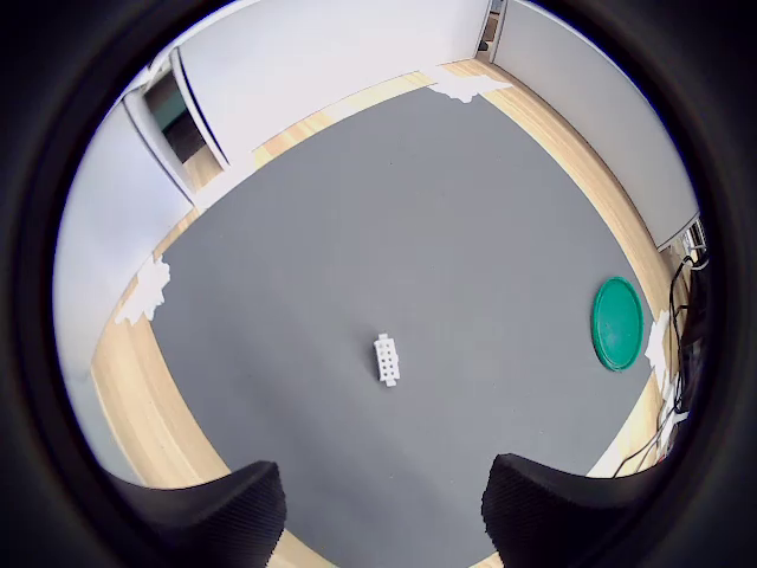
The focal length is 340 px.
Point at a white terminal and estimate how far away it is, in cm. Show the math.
Pixel: (387, 357)
Edges: (383, 333), (392, 386)
Apparent size = sqrt((392 - 383)^2 + (386 - 333)^2) = 54 px
Physical size: about 3.2 cm
Distance from the camera = focal length * physical size / apparent size = 340 * 3.2 / 54 = 20.1 cm
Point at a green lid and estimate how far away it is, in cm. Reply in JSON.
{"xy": [619, 316], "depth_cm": 21.6}
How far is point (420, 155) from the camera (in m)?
0.25
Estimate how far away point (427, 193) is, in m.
0.24
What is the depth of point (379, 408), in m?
0.20
